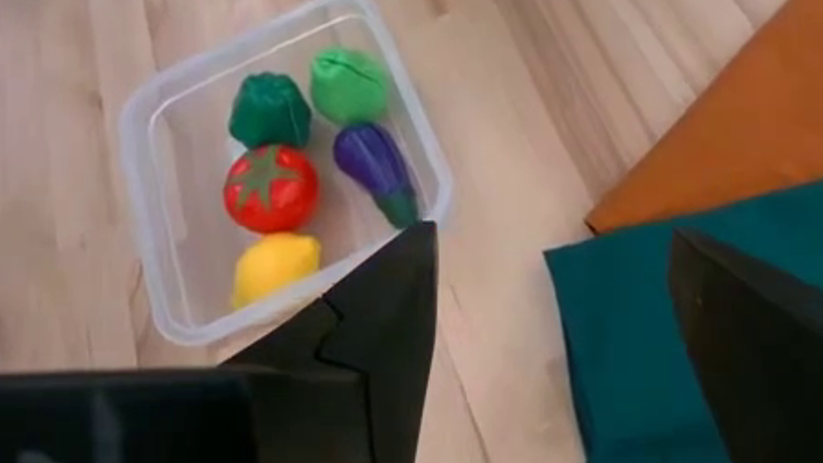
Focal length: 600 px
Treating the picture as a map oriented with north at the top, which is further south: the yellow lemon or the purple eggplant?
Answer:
The yellow lemon
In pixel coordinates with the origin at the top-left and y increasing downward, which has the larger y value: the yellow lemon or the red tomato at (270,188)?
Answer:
The yellow lemon
